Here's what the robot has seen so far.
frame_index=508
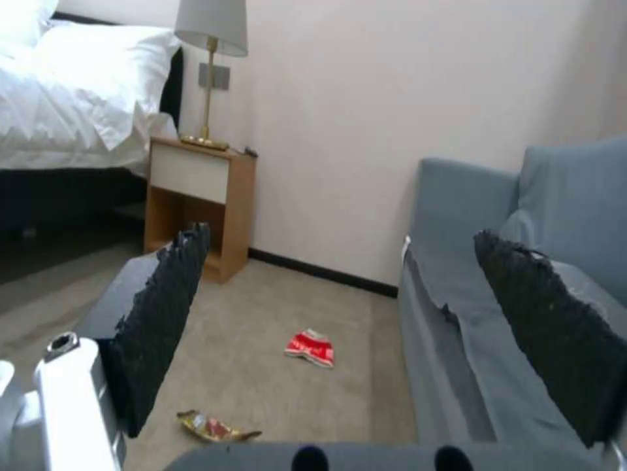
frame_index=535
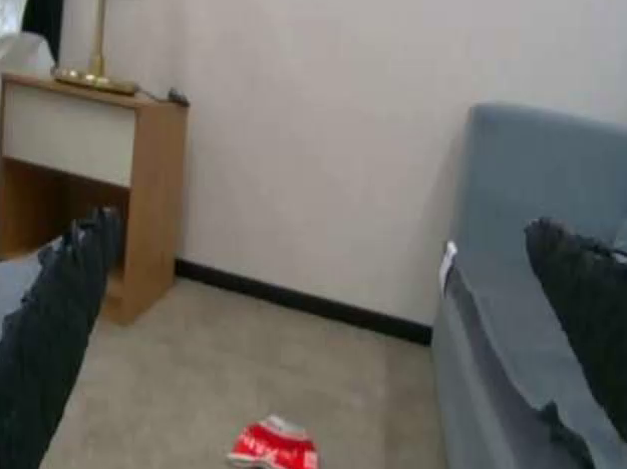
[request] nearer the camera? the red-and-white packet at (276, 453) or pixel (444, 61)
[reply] The red-and-white packet at (276, 453).
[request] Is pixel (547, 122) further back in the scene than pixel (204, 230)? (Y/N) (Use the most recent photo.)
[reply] N.
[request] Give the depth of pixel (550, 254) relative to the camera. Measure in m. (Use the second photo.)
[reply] 0.12 meters.
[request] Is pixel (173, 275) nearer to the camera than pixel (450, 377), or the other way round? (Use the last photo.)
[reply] Pixel (450, 377).
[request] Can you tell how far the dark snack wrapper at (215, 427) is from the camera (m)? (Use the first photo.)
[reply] 0.75 meters.
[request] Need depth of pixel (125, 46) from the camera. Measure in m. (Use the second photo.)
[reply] 1.57 meters.
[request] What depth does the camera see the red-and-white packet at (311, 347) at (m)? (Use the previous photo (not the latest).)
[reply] 1.13 meters.
